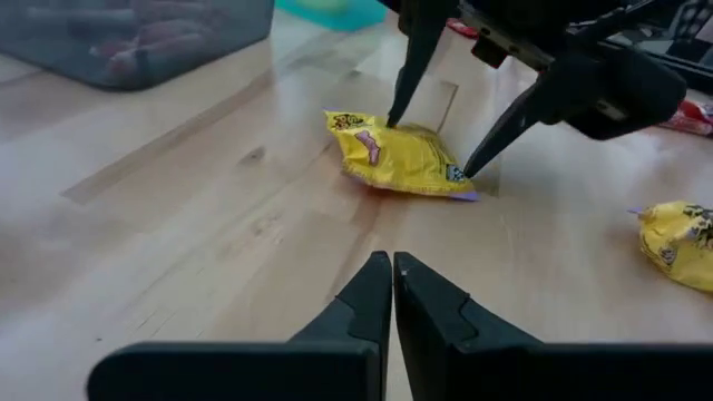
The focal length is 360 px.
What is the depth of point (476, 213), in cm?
18.8
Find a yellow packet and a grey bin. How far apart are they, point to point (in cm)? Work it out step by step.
Yellow packet: pixel (676, 222), depth ≈ 17.7 cm
Grey bin: pixel (119, 45), depth ≈ 19.3 cm
Gap across the image ≈ 30.2 cm
Depth gap = 19.3 − 17.7 = 1.6 cm
Straight-line distance = √(gap across the image² + depth gap²) = √(30.2² + 1.6²) = 30.2 cm
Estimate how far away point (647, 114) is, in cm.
18.5
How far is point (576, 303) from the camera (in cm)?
15.4
